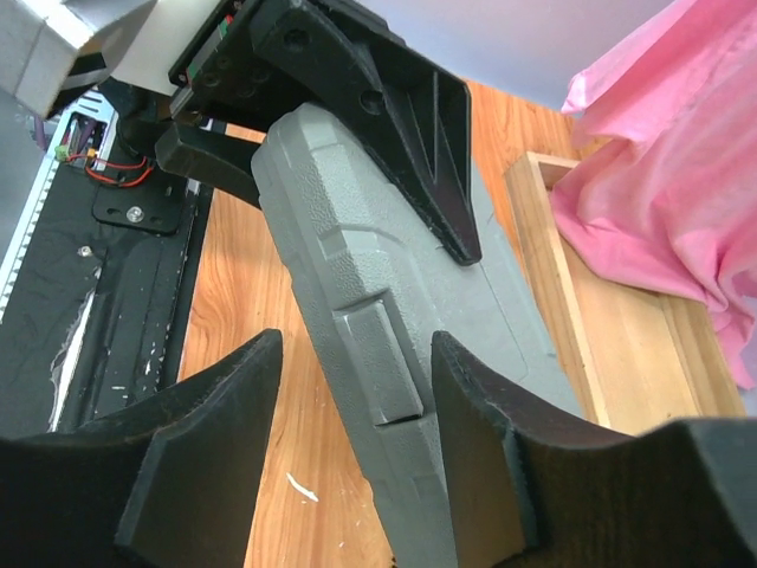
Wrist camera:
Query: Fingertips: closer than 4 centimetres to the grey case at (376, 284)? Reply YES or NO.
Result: YES
